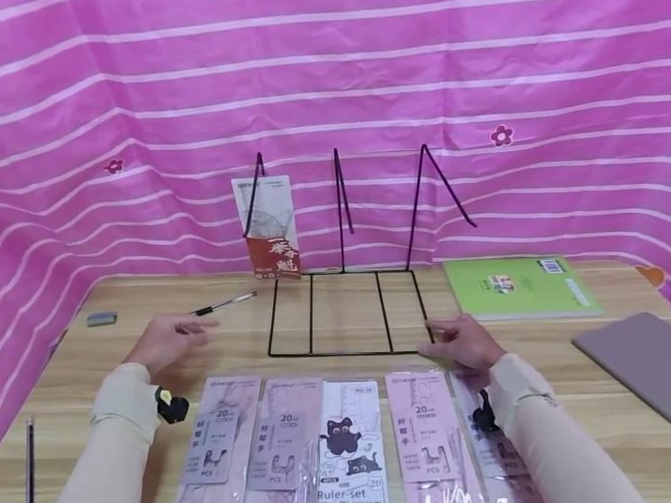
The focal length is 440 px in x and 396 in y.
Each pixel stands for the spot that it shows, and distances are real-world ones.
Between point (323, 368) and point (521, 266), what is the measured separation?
0.422 metres

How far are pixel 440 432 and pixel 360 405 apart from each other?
0.348ft

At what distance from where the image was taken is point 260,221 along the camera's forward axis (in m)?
0.658

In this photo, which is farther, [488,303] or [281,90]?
[488,303]

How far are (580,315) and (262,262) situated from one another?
1.688 feet

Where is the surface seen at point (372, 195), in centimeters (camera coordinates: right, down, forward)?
(5.9, -10.2, 72.5)

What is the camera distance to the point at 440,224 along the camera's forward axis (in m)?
0.734

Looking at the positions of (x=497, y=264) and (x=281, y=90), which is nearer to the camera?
(x=281, y=90)

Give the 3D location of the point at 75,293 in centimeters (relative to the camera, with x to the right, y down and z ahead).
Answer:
(-46.3, 8.3, 74.4)

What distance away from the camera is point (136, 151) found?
0.672m

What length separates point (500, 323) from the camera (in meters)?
0.704

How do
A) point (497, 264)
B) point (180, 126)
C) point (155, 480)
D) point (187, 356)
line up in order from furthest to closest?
point (497, 264) > point (187, 356) > point (180, 126) > point (155, 480)

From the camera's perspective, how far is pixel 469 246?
811 millimetres

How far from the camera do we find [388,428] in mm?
556

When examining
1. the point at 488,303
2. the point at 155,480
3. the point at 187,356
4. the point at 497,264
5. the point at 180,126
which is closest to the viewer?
the point at 155,480

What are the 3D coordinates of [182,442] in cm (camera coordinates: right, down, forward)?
(-19.5, 27.0, 53.5)

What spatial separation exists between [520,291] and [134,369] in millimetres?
614

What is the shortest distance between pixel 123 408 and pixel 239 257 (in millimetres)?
381

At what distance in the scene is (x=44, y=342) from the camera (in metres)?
0.645

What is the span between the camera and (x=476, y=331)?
1.968 ft

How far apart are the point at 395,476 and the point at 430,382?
0.154 meters

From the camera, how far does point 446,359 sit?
0.644 meters
